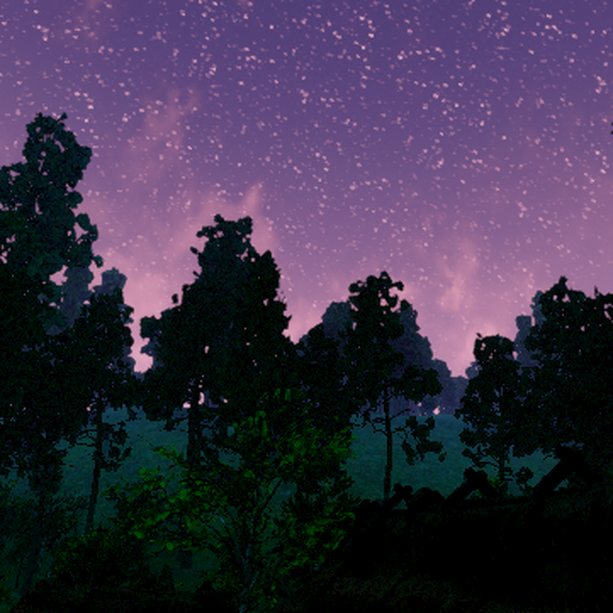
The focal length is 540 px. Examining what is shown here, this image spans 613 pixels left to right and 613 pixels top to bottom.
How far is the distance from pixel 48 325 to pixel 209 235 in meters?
24.9

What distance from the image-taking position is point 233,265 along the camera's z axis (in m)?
69.7

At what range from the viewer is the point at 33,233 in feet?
213

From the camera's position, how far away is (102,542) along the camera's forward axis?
103 feet

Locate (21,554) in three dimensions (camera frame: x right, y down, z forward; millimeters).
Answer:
(-27234, 23612, 51700)

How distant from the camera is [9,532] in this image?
57715 mm

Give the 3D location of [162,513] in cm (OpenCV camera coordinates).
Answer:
(-591, 845, 2221)

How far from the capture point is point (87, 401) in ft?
188

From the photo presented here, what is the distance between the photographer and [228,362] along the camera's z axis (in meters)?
54.8

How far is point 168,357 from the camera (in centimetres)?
5682

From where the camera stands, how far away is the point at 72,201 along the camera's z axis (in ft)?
257

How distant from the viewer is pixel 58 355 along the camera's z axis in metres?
54.7

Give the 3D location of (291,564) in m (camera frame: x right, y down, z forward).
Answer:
(-0.64, 10.47, 22.16)
